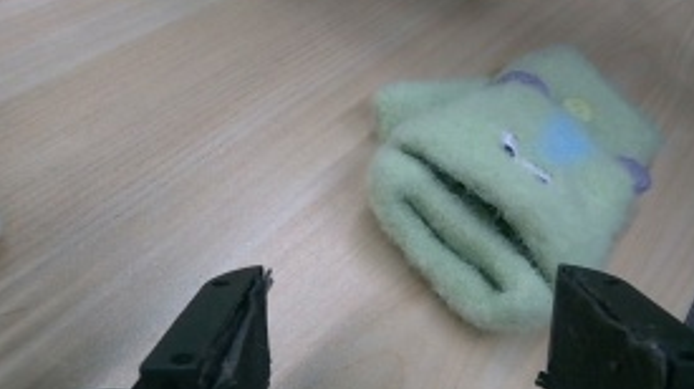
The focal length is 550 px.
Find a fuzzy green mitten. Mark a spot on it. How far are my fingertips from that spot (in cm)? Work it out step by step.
Where the fingertips would meet: pixel (415, 301), depth ≈ 11.4 cm
Fuzzy green mitten: pixel (508, 178), depth ≈ 14.3 cm
Forward = object depth − fingertip depth = 14.3 − 11.4 = 2.9 cm
Right of the fingertips ≈ 2.7 cm
Down from the fingertips ≈ -3.0 cm
Distance = √(forward² + right² + down²) = √(2.9² + 2.7² + (-3.0)²) = 5.0 cm
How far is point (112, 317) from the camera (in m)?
0.130
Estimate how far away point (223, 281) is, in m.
0.090
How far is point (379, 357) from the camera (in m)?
0.142
